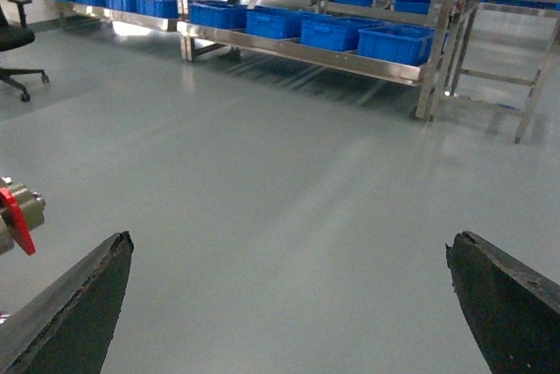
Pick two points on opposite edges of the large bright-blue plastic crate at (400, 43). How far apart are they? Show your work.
True size ≈ 42.2 cm
Opposite edges: (360, 39), (431, 47)
Apparent size = √((431 - 360)² + (47 - 39)²) = 71 px
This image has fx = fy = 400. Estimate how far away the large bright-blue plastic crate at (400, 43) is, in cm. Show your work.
Distance = focal length × true size / apparent size = 400 × 42.2 / 71 = 237.7 cm
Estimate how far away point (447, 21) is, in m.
2.146
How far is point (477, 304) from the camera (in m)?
0.089
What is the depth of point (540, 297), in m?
0.076
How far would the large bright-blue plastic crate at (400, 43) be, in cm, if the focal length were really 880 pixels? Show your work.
Distance = focal length × true size / apparent size = 880 × 42.2 / 71 = 523.0 cm
